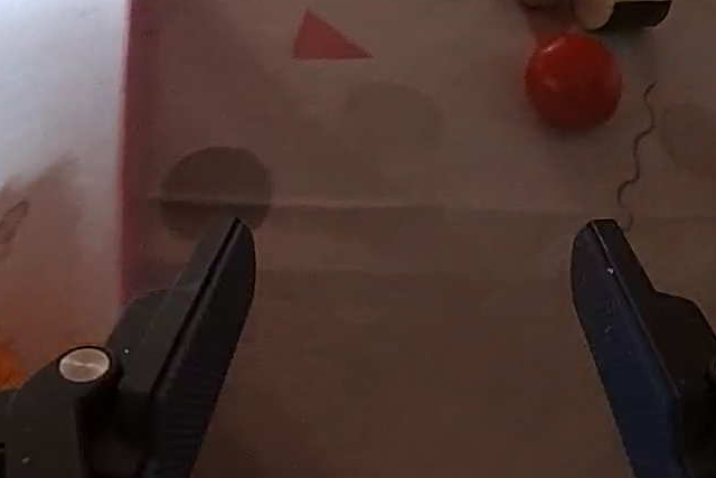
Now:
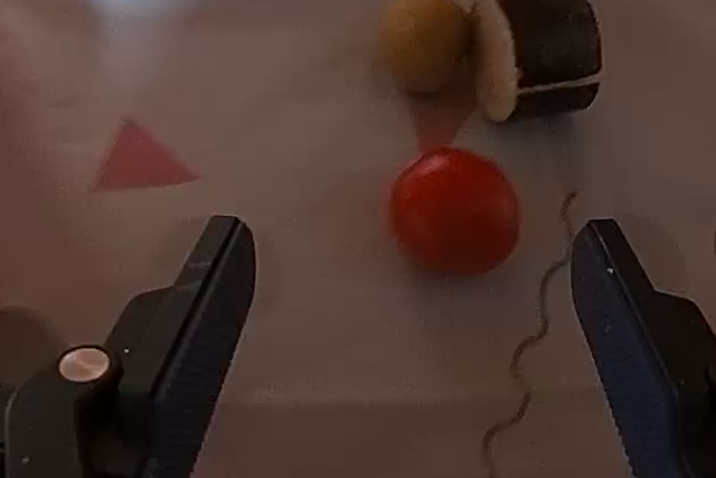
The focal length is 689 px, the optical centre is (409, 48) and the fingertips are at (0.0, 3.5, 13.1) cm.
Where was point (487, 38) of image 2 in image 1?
out of view
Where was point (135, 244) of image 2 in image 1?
[328, 99]
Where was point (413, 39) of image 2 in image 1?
out of view
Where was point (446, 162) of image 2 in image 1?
[569, 42]
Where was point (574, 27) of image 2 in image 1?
out of view
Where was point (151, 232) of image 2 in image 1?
[339, 91]
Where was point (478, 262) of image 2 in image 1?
[591, 118]
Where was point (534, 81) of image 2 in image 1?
out of view
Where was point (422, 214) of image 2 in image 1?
[553, 77]
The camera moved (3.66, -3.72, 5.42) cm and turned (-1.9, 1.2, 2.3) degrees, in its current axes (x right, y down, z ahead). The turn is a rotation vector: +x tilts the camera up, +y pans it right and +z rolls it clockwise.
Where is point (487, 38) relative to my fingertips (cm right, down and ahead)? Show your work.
Same point in image 1: out of view, so can't triangulate
Estimated depth ≈ 17.9 cm
Right of the camera = (x - centre x) * depth / focal length = (487 - 409) * 17.9 / 689 = 2.0 cm
Down from the camera = (y - centre y) * depth / focal length = (38 - 48) * 17.9 / 689 = -0.3 cm
Offset = (right, down, depth) - fingertips = (2.0, -0.3, 17.9) - (0.0, 3.5, 13.1) = (2.0, -3.8, 4.8) cm
Would the fingertips close on that exact spot? no
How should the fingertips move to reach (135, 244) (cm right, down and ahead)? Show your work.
Same point in image 1: (328, 99)
Lens distortion: too large to triangulate
Estimated depth ≈ 15.0 cm
Right of the camera ≈ -6.5 cm
Down from the camera ≈ 4.7 cm
Offset = (right, down, depth) - fingertips = (-6.5, 4.7, 15.0) - (0.0, 3.5, 13.1) = (-6.5, 1.2, 1.9) cm
Would the fingertips close on that exact spot? no
